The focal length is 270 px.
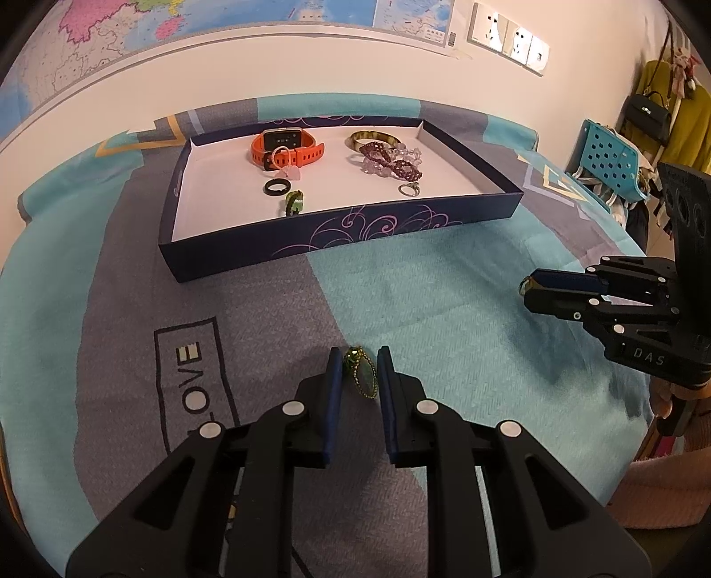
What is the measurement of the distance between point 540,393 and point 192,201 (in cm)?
28.9

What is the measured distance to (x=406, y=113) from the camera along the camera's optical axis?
368mm

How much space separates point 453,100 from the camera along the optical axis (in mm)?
390

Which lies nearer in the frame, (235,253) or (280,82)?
(235,253)

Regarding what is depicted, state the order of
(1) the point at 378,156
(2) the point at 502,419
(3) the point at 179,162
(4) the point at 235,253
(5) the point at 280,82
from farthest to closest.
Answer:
(5) the point at 280,82 → (1) the point at 378,156 → (3) the point at 179,162 → (4) the point at 235,253 → (2) the point at 502,419

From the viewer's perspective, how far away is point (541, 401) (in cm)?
12.3

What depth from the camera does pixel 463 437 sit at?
0.208 ft

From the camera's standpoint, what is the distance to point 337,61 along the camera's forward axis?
28.7cm

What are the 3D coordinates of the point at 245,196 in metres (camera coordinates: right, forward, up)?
(-0.091, 0.202, 0.073)

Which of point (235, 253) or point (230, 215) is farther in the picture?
point (230, 215)

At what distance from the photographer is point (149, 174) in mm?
219

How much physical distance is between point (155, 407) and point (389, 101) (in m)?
0.447

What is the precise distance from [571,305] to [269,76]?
1.338 ft

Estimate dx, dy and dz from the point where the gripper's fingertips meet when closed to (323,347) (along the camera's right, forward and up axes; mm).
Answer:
(-17, 3, 4)

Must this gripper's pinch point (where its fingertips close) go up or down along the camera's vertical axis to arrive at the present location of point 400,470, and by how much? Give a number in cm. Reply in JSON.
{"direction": "down", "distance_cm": 4.5}

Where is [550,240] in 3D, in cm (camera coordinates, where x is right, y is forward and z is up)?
(19.9, 22.9, 4.8)

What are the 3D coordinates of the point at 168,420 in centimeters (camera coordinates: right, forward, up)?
(-8.9, 9.4, -6.3)

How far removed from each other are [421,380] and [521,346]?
7.4 centimetres

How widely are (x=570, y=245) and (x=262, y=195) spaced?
314 mm

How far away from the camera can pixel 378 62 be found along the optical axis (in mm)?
304

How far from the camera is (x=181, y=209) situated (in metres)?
0.184

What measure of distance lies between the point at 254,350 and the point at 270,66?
354 mm

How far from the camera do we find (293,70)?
27.6 cm

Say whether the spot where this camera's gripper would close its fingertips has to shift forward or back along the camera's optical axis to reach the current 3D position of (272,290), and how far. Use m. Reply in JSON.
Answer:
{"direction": "forward", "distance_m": 0.021}

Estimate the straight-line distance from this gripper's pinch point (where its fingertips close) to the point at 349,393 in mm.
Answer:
19

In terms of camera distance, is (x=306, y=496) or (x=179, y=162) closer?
(x=306, y=496)

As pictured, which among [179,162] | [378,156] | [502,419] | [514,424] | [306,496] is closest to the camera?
[514,424]
